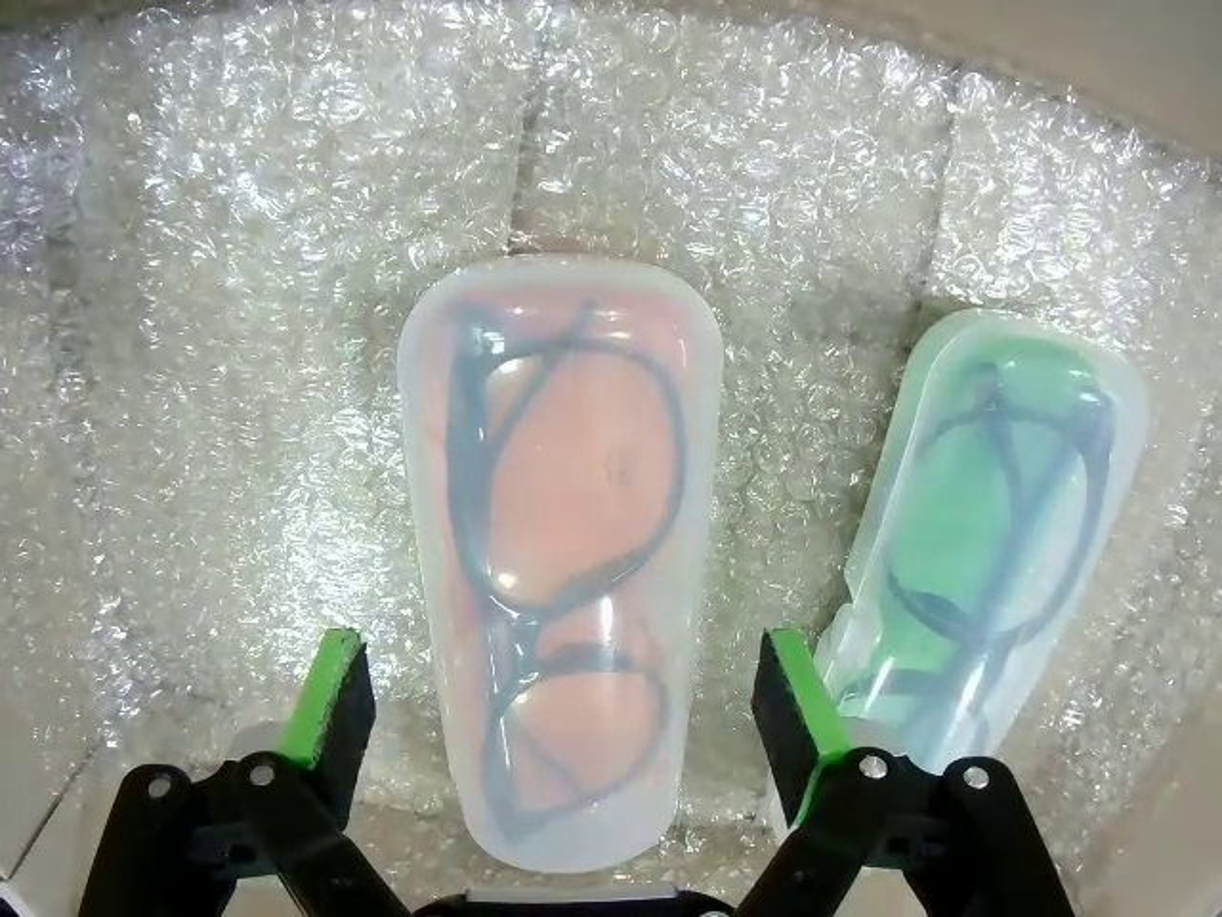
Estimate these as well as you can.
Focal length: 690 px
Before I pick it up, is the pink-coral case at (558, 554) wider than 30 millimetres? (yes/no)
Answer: Yes
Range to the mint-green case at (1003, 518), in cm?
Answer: Roughly 14.0 centimetres
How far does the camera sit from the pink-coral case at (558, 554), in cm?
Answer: Roughly 15.3 centimetres
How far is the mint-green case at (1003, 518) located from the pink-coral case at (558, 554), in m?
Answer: Roughly 0.102 metres
